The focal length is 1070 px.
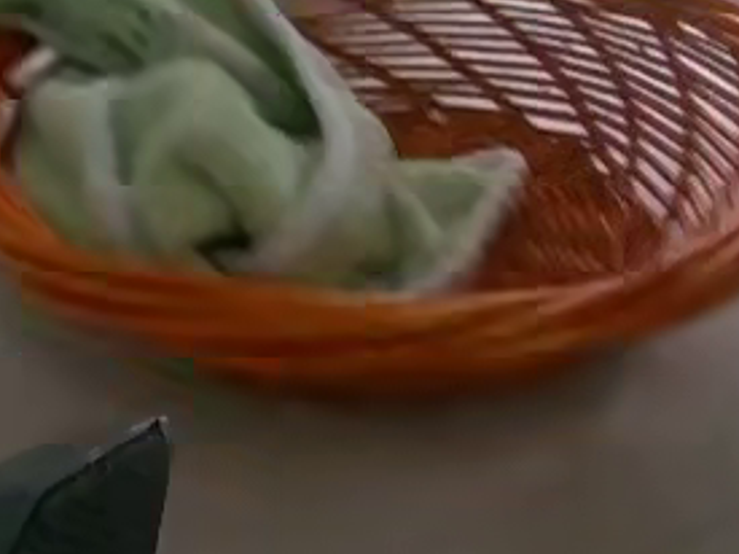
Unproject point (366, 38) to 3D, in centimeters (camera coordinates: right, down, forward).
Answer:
(0.0, -8.7, 40.8)

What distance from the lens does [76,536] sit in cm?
7.8

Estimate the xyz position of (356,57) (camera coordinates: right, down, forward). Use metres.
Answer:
(-0.004, -0.080, 0.408)

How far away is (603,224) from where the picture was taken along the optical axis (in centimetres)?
35.6

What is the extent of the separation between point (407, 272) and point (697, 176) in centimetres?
11.8

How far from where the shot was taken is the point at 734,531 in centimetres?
25.4

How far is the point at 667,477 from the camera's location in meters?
0.270

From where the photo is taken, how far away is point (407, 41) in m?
0.408

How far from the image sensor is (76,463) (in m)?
0.081

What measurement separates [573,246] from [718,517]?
116 mm

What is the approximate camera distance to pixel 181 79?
11.43 inches

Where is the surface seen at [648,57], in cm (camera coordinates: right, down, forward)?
(9.8, -7.6, 37.7)

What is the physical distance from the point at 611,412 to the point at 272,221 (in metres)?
0.106

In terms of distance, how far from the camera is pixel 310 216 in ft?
0.908

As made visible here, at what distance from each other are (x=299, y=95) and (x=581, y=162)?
4.73 inches

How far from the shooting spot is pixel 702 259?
10.41 inches
